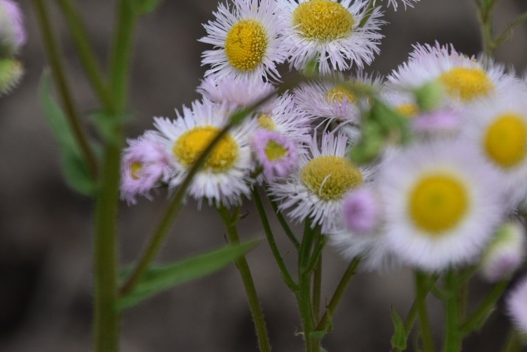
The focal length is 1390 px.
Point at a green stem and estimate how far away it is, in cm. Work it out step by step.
Position in the image: (273, 243)
Edge pixels: (254, 190), (293, 292)
Size in the image = √((293 − 254)² + (292 − 190)²) = 109 px
Actual size ≈ 1.7 cm
Distance = focal length × actual size / size in the image = 1390 × 1.7 / 109 = 21.7 cm
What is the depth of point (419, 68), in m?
0.216
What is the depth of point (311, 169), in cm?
22.4
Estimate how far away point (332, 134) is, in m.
0.227
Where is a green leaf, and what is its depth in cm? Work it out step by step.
Position in the image: (182, 272)
Edge pixels: (118, 301), (258, 240)
Size in the image = √((258 − 118)² + (301 − 240)²) = 153 px
Actual size ≈ 2.2 cm
Distance = focal length × actual size / size in the image = 1390 × 2.2 / 153 = 20.0 cm
